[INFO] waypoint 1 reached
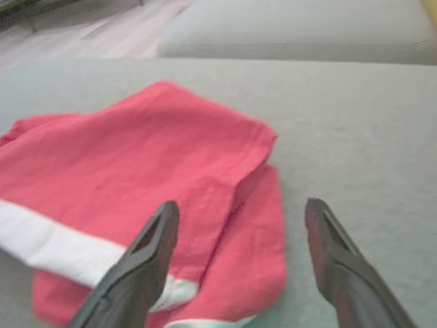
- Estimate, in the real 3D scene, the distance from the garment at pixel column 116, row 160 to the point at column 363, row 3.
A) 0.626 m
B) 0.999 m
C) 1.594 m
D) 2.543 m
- A) 0.626 m
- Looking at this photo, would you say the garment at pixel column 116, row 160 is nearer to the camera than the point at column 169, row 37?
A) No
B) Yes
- B) Yes
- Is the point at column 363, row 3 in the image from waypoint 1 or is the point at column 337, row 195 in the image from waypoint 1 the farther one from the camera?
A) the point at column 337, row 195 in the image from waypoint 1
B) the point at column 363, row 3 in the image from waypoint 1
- B) the point at column 363, row 3 in the image from waypoint 1
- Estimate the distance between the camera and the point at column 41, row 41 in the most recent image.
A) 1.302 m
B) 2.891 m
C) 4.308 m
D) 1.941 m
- D) 1.941 m
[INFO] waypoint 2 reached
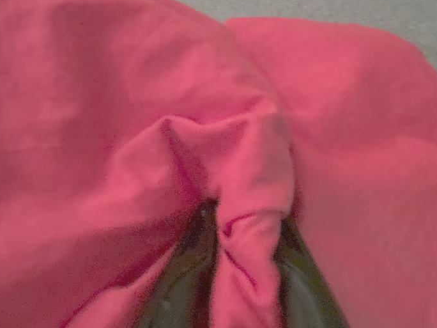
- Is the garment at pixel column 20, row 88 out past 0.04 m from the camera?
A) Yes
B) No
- A) Yes
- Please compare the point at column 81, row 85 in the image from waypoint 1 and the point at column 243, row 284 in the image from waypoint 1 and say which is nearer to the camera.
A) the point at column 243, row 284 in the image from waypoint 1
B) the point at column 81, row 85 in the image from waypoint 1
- A) the point at column 243, row 284 in the image from waypoint 1
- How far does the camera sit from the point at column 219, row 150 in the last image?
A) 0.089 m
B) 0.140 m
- A) 0.089 m
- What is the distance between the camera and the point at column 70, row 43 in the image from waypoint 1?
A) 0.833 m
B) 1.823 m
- B) 1.823 m
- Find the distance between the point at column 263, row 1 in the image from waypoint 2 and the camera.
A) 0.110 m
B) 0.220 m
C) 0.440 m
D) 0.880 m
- B) 0.220 m
